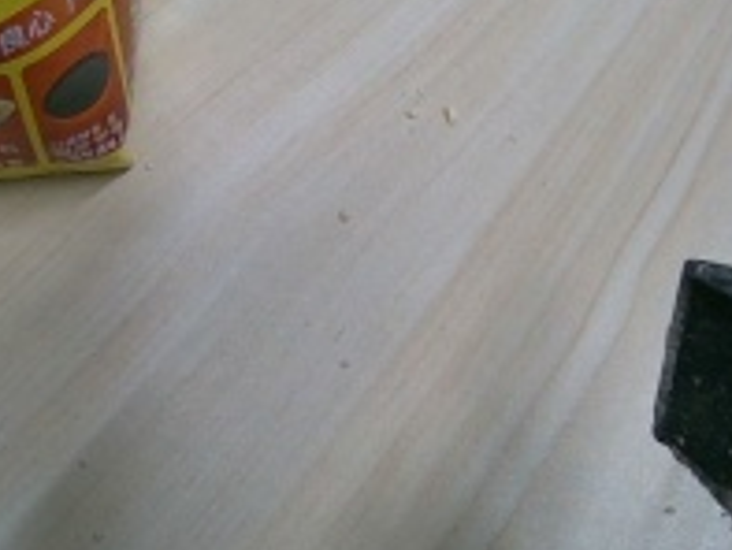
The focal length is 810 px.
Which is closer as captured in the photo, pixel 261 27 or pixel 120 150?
pixel 120 150

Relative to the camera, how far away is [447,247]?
5.96 inches

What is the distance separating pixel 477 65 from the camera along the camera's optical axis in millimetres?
175

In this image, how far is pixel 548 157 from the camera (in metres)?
0.166

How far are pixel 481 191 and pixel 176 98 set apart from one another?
6.2 cm

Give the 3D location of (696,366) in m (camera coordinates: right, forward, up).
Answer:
(0.035, 0.095, -0.010)

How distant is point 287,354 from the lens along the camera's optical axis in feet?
0.443

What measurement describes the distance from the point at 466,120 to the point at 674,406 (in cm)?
8.5

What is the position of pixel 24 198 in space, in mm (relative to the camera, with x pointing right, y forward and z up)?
(-63, 140, 14)

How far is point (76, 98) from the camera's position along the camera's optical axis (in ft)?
0.387

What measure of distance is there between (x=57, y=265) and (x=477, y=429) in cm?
7.6

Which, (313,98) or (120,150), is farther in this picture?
(313,98)

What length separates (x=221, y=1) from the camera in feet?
0.567

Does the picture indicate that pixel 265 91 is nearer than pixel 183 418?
No

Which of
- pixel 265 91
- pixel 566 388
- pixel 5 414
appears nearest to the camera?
pixel 5 414

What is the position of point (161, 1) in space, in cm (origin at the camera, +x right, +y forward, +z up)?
(-4.5, 17.0, 6.0)

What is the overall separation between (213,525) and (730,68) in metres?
0.147

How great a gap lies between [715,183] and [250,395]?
10.2 cm

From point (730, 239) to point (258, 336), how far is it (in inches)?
3.60

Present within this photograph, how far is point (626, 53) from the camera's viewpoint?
185 mm

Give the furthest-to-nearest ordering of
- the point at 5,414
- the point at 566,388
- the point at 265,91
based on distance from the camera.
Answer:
1. the point at 265,91
2. the point at 566,388
3. the point at 5,414

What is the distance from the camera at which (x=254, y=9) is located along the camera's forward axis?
17.3 centimetres

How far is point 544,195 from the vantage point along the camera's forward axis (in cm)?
16.1
